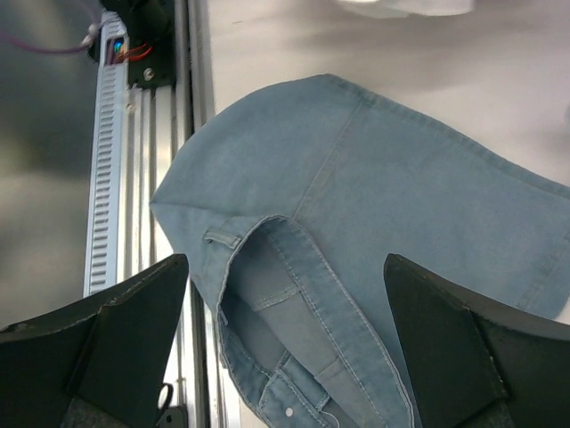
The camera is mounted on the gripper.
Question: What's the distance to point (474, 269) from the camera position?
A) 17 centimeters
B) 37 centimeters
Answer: B

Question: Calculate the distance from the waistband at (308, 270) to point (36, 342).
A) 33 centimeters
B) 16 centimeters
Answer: A

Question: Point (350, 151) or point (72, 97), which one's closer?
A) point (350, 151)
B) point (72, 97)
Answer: A

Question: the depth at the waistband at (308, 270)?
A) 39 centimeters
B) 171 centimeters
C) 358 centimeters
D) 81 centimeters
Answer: A

